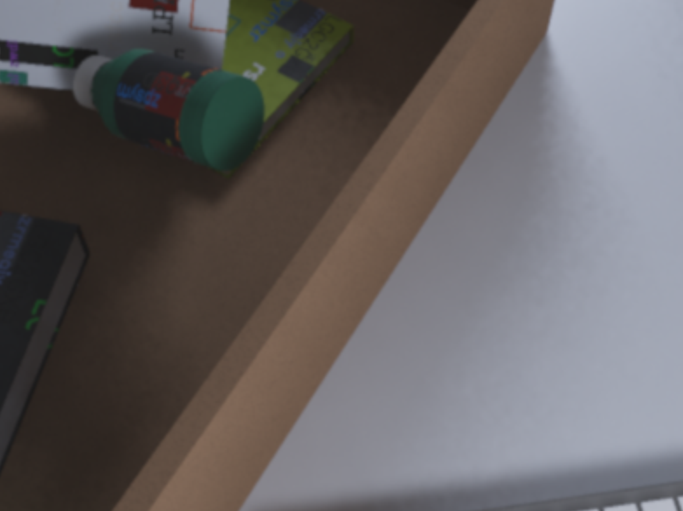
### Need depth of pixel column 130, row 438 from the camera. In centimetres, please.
55.0

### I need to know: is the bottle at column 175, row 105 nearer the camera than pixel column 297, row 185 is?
Yep.

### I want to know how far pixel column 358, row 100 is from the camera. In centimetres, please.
67.0

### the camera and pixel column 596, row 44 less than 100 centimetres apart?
Yep.

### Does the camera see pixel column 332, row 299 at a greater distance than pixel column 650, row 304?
Nope.

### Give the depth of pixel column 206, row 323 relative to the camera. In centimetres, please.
58.5

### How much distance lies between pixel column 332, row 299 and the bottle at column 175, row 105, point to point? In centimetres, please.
12.6

